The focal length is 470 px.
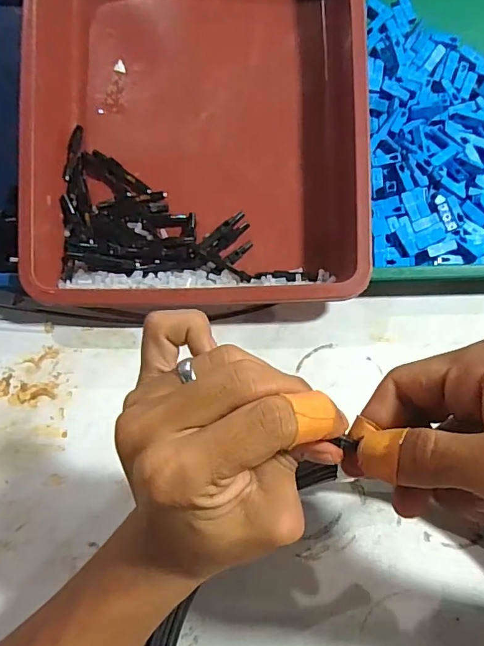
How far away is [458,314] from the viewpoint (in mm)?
384

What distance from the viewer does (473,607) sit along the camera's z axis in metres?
0.259

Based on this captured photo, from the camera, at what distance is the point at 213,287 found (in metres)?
0.391

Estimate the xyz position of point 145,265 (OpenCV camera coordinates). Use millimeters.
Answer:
(-78, -44, 400)

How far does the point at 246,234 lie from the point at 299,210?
0.051m

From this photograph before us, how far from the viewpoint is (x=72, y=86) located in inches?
17.41

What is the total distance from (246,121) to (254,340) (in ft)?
0.662

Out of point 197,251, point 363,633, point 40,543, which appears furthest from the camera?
point 197,251

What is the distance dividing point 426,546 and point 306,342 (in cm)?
17.2

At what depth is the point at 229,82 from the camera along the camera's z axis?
449 mm

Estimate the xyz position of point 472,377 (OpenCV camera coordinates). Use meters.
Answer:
(0.086, 0.021, 0.167)

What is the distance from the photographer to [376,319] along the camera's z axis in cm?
38.1

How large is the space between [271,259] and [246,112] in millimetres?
138

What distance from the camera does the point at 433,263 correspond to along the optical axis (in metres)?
0.377

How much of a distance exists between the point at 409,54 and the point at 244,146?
0.536 ft

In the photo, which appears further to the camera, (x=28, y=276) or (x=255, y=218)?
(x=255, y=218)

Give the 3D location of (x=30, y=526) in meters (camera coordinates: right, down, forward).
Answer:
(-0.139, 0.136, 0.308)

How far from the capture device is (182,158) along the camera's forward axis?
0.435 m

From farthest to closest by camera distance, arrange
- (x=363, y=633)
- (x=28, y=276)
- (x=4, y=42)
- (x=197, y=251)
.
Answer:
1. (x=4, y=42)
2. (x=197, y=251)
3. (x=28, y=276)
4. (x=363, y=633)

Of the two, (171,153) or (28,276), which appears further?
(171,153)

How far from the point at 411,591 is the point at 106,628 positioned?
18.3 centimetres

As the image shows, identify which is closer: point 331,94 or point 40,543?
point 40,543

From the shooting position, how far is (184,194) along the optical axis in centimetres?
42.7
